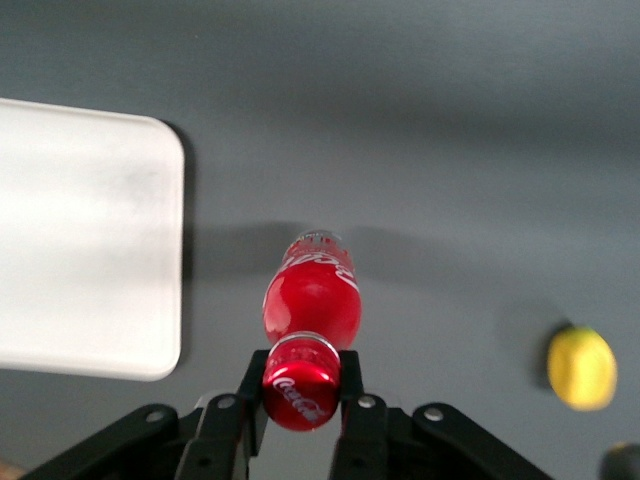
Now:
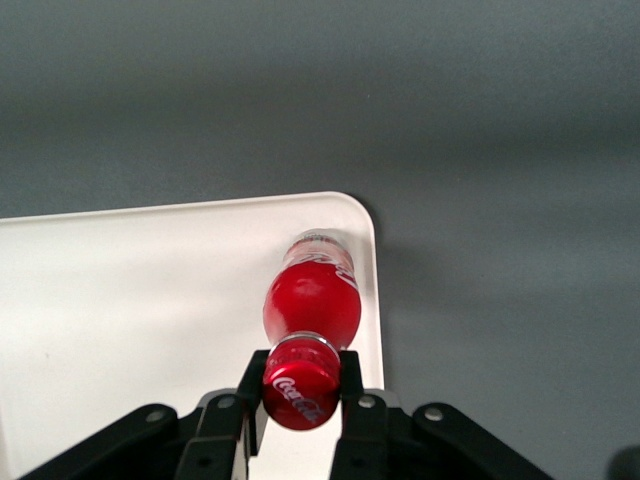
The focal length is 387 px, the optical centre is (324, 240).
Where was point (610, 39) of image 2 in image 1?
[404, 39]
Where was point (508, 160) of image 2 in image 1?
[308, 123]
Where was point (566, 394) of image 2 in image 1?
hidden
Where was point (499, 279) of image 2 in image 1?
[287, 221]
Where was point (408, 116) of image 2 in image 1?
[230, 65]
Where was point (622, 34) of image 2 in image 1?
[413, 38]
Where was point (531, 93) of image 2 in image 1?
[335, 69]
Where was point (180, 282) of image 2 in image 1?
[6, 173]
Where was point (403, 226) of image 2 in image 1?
[214, 161]
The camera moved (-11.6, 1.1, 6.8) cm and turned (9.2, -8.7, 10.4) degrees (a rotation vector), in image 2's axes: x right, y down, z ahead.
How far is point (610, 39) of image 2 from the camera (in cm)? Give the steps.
Same point in image 1: (404, 39)
Lens distortion: small
Without the rotation = (404, 39) rotated by (-9.2, 8.7, -10.4) degrees = (428, 91)
Shift in x = 428 − 610 = -182 px
Pixels from centre = 428 − 324 = 104 px
Depth = (focal length × move right − pixels from centre × move ahead) / shift = (387 × (-11.6) − 104 × 6.8) / (-182) = (-4489.2 − 707.2) / (-182) = -5196.4 / (-182) = 28.6 cm
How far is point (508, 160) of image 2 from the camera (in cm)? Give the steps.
Same point in image 1: (308, 123)
Lens distortion: small
Without the rotation = (308, 123) rotated by (-9.2, 8.7, -10.4) degrees = (352, 187)
Shift in x = 352 − 508 = -156 px
Pixels from centre = 352 − 324 = 28 px
Depth = (focal length × move right − pixels from centre × move ahead) / shift = (387 × (-11.6) − 28 × 6.8) / (-156) = (-4489.2 − 190.4) / (-156) = -4679.6 / (-156) = 30.0 cm
